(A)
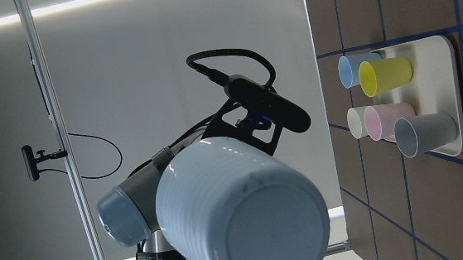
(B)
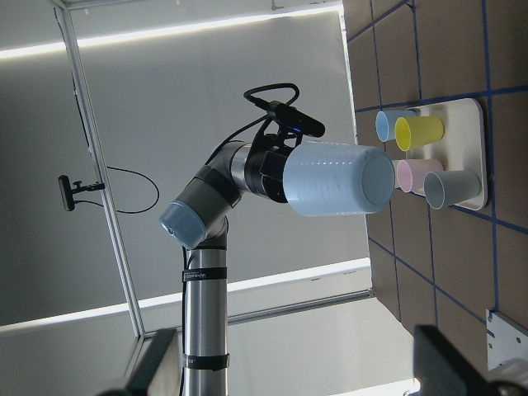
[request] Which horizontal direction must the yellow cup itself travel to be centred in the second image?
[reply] left
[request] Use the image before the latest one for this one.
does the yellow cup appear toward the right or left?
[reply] right
